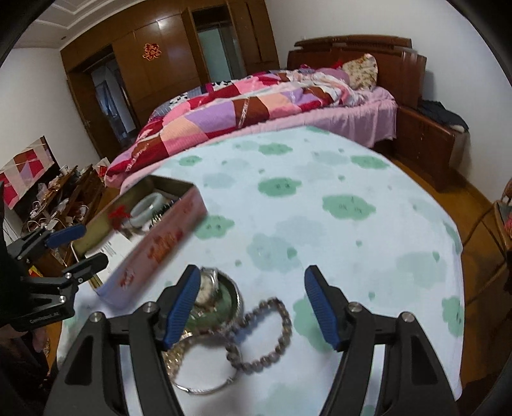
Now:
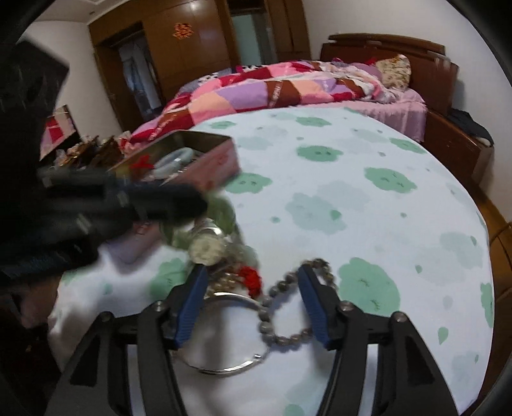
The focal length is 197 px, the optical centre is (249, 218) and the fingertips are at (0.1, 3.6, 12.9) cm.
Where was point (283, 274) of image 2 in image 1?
[244, 313]
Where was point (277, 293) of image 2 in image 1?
[240, 330]
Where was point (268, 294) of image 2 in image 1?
[232, 330]
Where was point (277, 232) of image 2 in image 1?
[239, 275]
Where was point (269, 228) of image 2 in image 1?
[232, 271]
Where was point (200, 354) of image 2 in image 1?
[181, 376]
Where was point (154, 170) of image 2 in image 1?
[131, 218]
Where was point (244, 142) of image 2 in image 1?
[209, 180]
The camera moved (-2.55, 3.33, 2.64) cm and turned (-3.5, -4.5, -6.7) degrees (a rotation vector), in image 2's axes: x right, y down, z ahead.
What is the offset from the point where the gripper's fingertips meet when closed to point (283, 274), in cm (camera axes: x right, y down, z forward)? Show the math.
Match in image 1: (244, 313)
Lens distortion: too large to triangulate
Estimated depth ≈ 14.5 cm
Right of the camera ≈ 2.6 cm
Down from the camera ≈ 4.3 cm
From the fingertips = (right, down, depth) - fingertips = (2.6, 4.3, 14.5) - (0.1, 3.6, 12.9) = (2.5, 0.7, 1.6) cm
Between the fingers? maybe
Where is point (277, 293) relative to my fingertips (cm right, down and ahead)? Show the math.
Match in image 1: (240, 330)
Lens distortion: too large to triangulate
Estimated depth ≈ 12.9 cm
Right of the camera ≈ 1.9 cm
Down from the camera ≈ 5.3 cm
From the fingertips = (right, down, depth) - fingertips = (1.9, 5.3, 12.9) - (0.1, 3.6, 12.9) = (1.8, 1.7, 0.0) cm
Between the fingers? maybe
